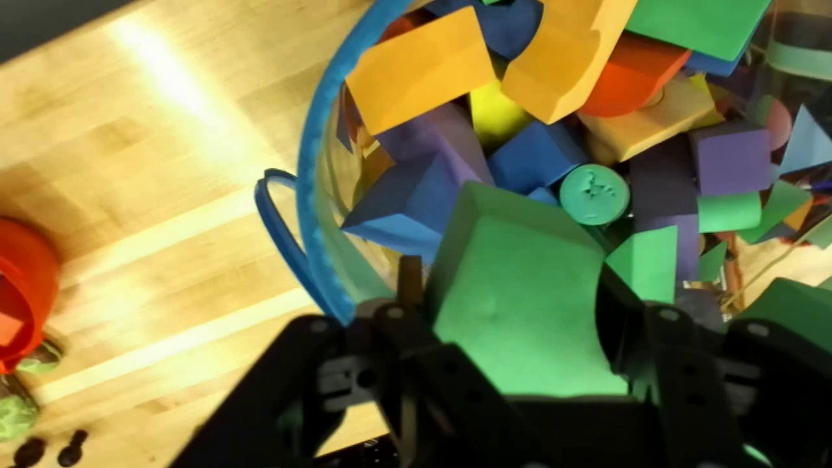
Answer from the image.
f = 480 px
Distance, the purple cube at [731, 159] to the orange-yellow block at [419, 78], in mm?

190 mm

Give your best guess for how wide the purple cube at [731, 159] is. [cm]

4.2 cm

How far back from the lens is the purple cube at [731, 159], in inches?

10.9 in

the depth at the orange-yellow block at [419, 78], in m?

0.230 m

